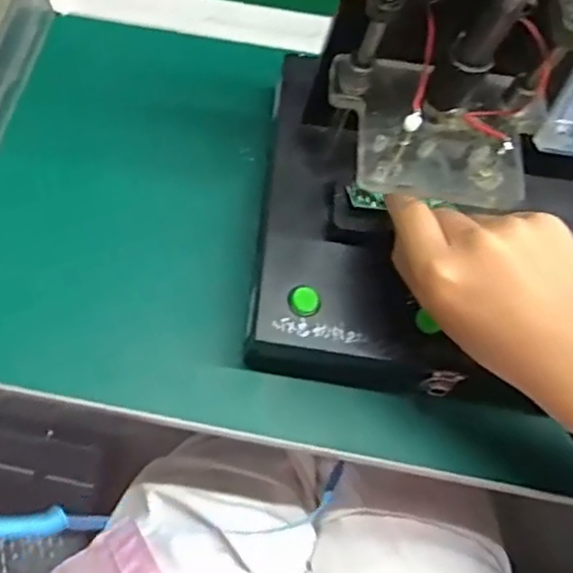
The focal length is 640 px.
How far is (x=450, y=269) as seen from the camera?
0.302 metres

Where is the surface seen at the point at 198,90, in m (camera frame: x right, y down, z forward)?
(-0.072, -0.161, 0.506)

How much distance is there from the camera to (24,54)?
17.47 inches

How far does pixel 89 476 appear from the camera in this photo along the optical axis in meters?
1.011

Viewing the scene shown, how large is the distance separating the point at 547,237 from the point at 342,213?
10.8 cm

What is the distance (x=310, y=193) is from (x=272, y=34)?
181mm

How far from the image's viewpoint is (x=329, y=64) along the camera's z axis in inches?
14.01

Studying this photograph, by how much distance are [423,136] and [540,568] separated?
37.01 inches

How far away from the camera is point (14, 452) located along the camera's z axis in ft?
3.268

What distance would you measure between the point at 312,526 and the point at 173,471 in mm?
122

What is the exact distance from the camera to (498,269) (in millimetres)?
299

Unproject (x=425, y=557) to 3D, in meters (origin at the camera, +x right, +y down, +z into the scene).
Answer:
(0.094, 0.191, 0.507)

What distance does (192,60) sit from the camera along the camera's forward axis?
49.2 cm

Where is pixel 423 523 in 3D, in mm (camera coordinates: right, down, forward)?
(96, 171, 516)

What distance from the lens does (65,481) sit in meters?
1.002

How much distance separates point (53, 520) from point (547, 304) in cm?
29.1

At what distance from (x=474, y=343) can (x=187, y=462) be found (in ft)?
1.056

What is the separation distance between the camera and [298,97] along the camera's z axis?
42.0 centimetres
